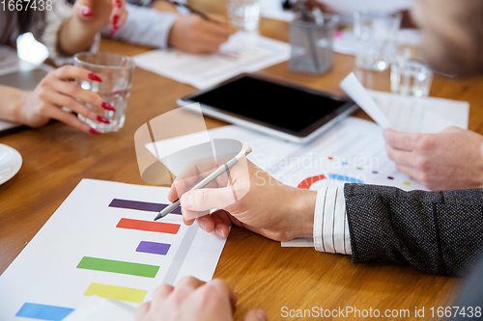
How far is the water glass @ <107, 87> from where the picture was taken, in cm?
About 76.8 centimetres.
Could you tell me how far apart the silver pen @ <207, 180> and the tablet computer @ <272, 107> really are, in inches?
About 9.6 inches.
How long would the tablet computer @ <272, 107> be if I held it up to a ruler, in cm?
Roughly 23.4 centimetres at its longest.
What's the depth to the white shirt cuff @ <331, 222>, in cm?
Maybe 60.5 centimetres.
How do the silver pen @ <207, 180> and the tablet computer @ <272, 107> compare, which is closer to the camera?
Pretty sure it's the silver pen.
